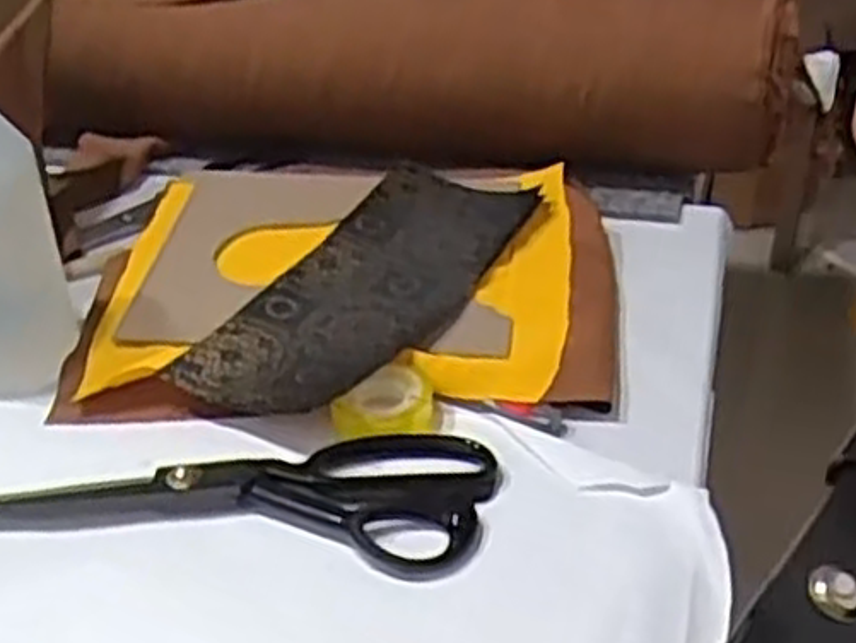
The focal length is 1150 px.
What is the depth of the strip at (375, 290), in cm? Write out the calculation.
Edges: (167, 376), (539, 196)
Actual size ≈ 22.8 cm
Size in pixels = √((539 − 167)² + (376 − 196)²) = 413 px
Distance from the camera = focal length × actual size / size in pixels = 1150 × 22.8 / 413 = 63.5 cm
